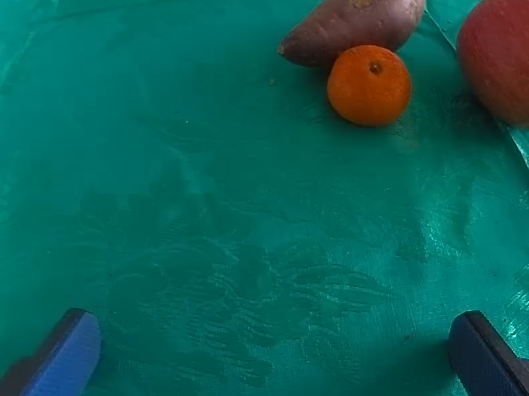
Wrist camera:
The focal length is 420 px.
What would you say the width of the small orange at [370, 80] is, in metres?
Roughly 0.031 metres.
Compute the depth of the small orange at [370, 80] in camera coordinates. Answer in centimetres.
14.6 centimetres.
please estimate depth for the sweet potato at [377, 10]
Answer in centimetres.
16.1 centimetres, roughly.
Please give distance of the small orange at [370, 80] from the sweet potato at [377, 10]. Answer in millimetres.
Best guess: 40 millimetres.
